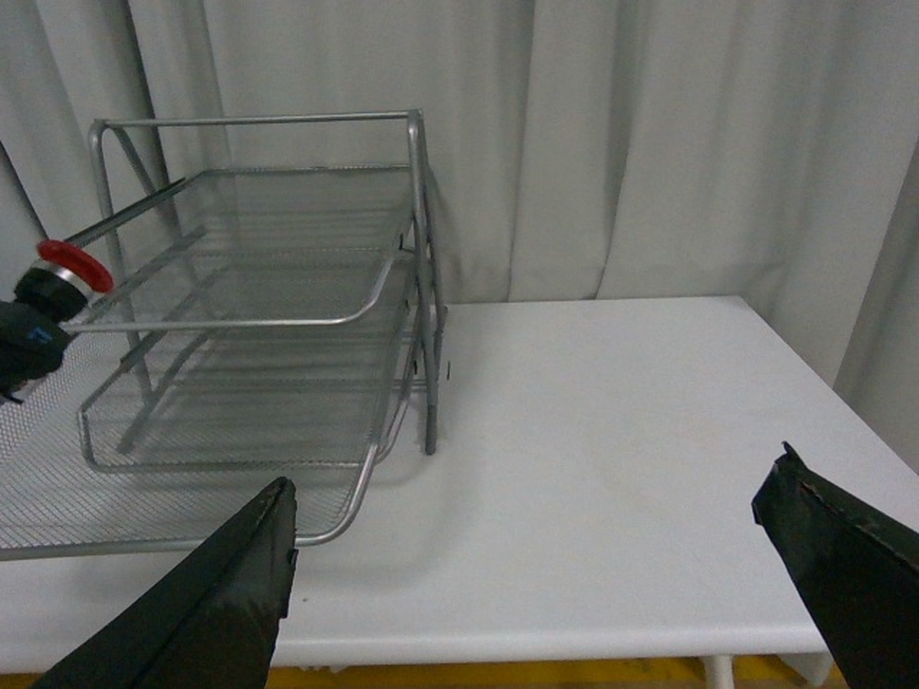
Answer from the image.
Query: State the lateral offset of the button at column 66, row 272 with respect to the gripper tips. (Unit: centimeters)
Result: left 21.9
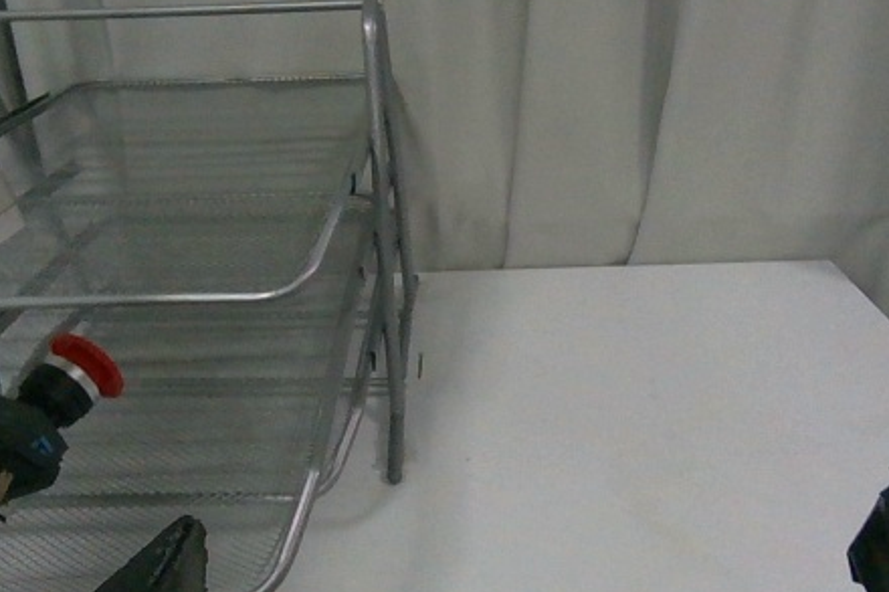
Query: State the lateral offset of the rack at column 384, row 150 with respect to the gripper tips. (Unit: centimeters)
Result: left 4.0
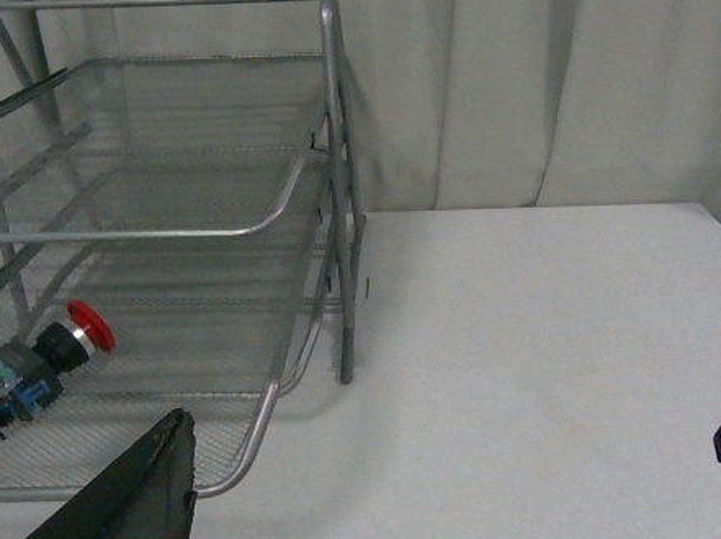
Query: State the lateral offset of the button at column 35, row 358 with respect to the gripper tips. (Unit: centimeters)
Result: left 19.3
